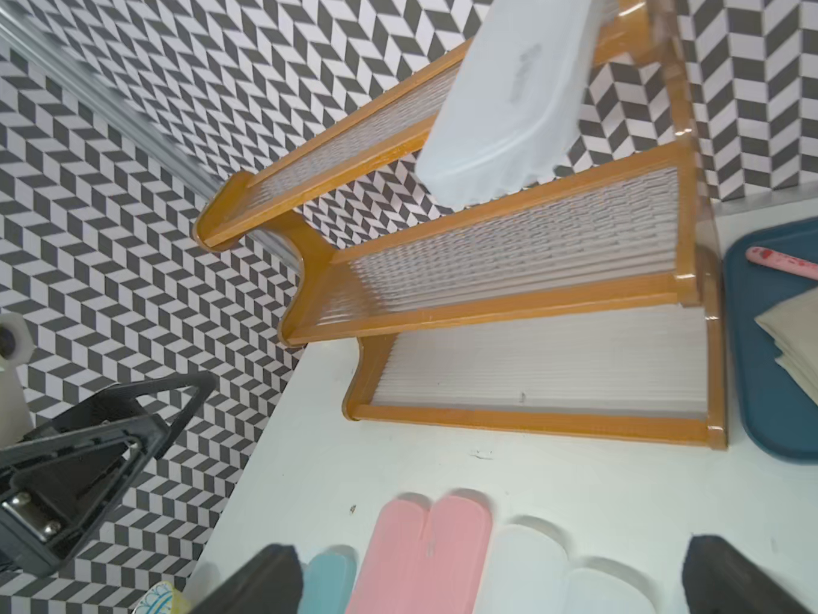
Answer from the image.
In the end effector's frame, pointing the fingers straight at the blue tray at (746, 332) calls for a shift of 256 millimetres right and 86 millimetres down.
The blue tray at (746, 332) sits 377 millimetres from the gripper's fingertips.
